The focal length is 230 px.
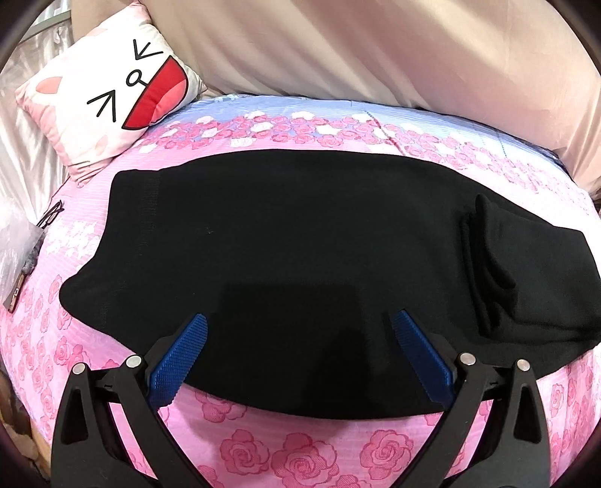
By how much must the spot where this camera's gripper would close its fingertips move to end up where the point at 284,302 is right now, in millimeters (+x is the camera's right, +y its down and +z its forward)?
(-9, 3, 17)

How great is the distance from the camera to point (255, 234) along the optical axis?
0.588ft

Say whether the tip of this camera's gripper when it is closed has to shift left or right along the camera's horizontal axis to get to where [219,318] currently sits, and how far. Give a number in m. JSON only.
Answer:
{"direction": "left", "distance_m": 0.052}

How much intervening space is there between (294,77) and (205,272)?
1.382 ft

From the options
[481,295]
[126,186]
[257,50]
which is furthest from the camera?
[257,50]

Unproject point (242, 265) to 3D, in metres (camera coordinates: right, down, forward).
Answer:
(-0.041, 0.015, 0.163)

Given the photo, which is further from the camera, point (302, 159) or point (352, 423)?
point (302, 159)

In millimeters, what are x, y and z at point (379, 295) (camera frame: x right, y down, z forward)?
(55, 35, 148)

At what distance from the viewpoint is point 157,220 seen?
192 millimetres

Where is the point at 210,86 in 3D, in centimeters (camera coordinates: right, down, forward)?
(-21.5, -38.4, 43.8)

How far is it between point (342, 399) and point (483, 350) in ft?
0.360

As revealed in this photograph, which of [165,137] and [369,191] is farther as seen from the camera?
[165,137]

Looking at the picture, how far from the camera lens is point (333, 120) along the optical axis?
1.134 ft

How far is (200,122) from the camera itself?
0.379 meters

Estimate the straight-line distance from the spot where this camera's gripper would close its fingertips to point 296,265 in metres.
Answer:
0.038

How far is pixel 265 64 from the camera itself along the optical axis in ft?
1.172

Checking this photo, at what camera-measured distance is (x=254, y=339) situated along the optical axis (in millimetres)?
132

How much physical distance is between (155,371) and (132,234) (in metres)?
0.174

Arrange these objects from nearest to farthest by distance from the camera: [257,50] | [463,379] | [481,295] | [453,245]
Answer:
[463,379]
[481,295]
[453,245]
[257,50]

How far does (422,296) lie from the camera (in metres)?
0.145

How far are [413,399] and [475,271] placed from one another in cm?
11.0

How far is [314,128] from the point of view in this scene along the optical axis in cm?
32.7

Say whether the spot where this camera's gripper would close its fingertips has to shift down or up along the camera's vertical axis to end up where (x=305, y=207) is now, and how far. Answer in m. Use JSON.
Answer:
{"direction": "up", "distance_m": 0.066}

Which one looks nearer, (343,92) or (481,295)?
(481,295)

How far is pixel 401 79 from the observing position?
1.045 ft

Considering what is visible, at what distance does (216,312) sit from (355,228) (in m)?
0.121

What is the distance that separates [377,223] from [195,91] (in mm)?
523
